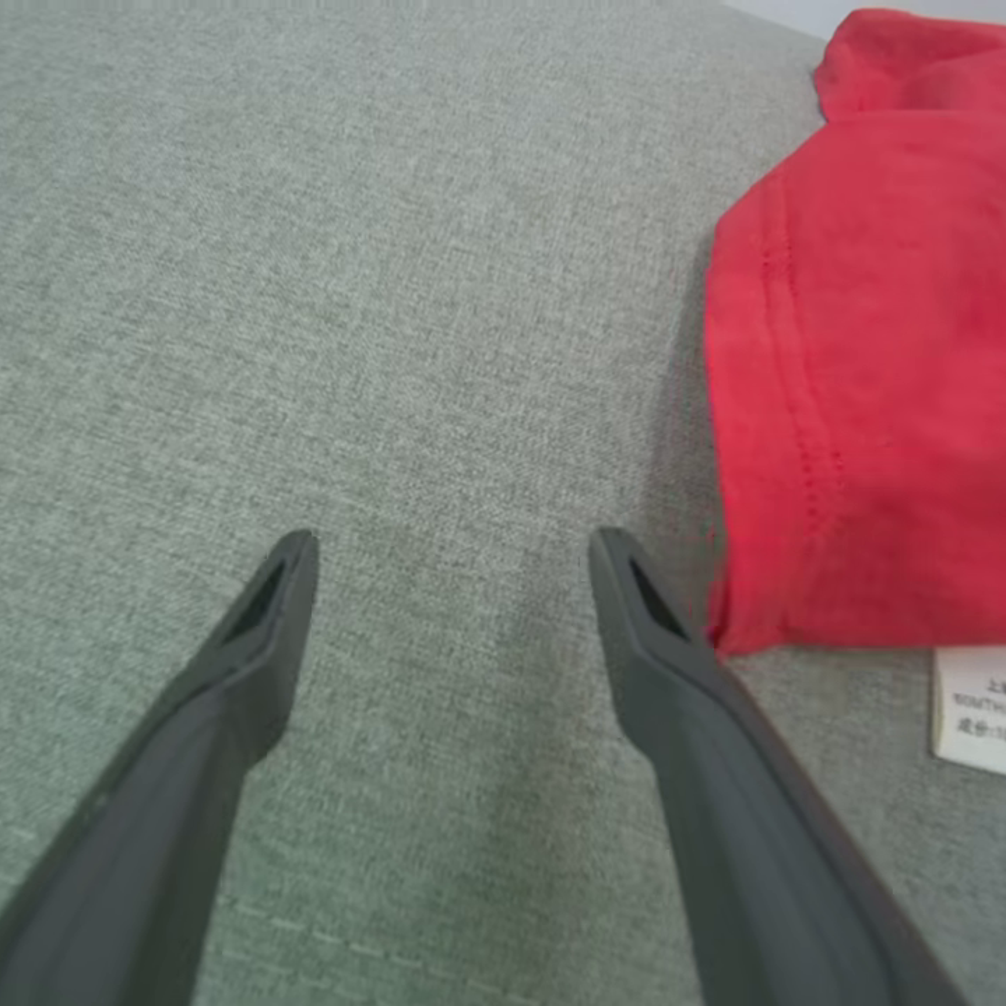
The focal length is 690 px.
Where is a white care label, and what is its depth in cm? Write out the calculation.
Pixel: (999, 711)
Edge pixels: (1000, 647), (1000, 773)
Size in the image = 773 - 647 = 126 px
Real size ≈ 2.3 cm
Depth = focal length · real size / size in the image = 690 · 2.3 / 126 = 12.6 cm
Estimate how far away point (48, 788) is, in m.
0.100
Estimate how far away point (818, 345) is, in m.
0.129
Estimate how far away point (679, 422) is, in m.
0.138
